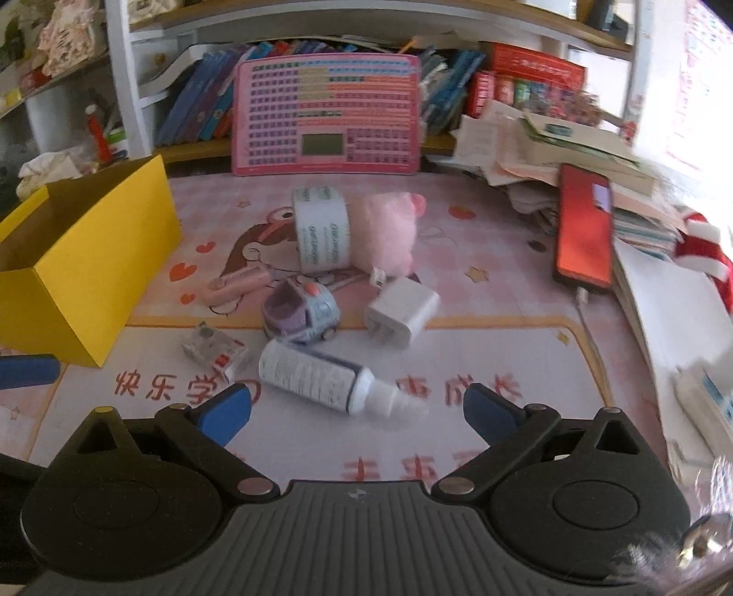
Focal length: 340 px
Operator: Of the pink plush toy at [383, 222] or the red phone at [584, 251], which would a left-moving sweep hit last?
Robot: The pink plush toy.
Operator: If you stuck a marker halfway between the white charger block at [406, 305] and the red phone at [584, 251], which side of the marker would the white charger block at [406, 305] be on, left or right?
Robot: Left.
